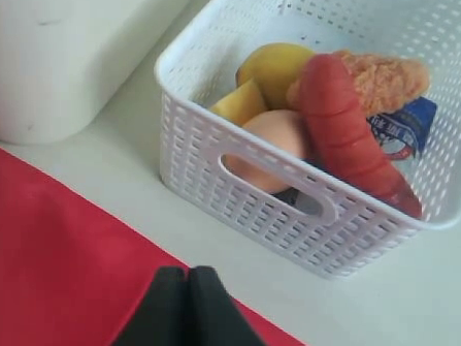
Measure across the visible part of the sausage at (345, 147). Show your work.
Physical size ≈ 2.6 cm
Edges: (321, 161), (371, 134)
Size in the image = √((371 - 321)² + (161 - 134)²) = 57 px
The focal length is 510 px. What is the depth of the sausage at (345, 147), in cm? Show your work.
Distance from the camera = focal length × physical size / size in the image = 510 × 2.6 / 57 = 23.3 cm
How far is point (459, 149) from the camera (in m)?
0.245
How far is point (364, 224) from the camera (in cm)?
22.5
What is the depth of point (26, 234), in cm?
26.7
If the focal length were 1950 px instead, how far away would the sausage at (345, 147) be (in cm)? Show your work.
Distance from the camera = focal length × physical size / size in the image = 1950 × 2.6 / 57 = 88.9 cm
